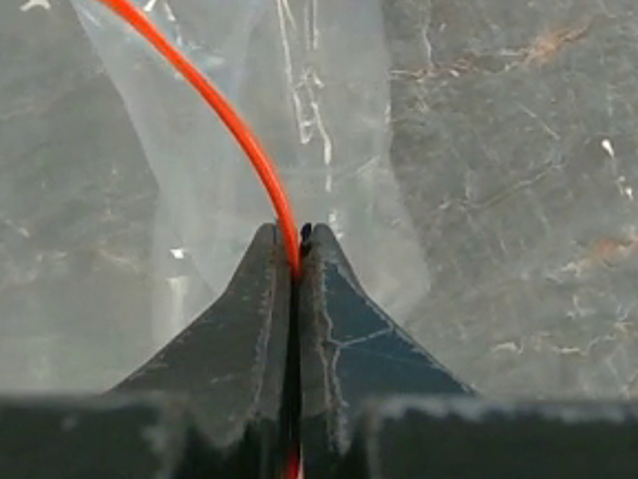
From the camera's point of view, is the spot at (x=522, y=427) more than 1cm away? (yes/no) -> Yes
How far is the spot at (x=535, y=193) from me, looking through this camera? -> 39.8cm
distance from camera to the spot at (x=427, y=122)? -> 38.3cm
